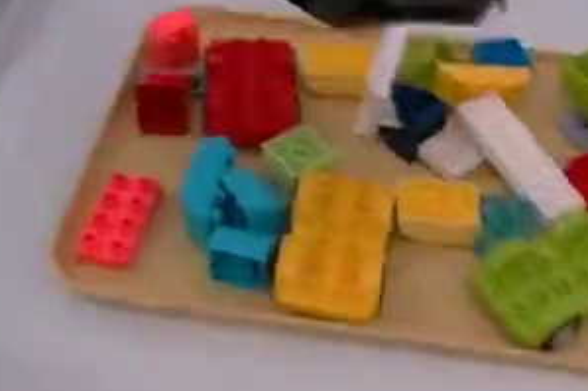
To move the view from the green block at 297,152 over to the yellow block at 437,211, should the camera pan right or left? right
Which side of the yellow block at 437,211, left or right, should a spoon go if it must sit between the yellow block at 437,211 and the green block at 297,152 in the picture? left
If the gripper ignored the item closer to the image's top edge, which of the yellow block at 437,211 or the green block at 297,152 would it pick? the yellow block
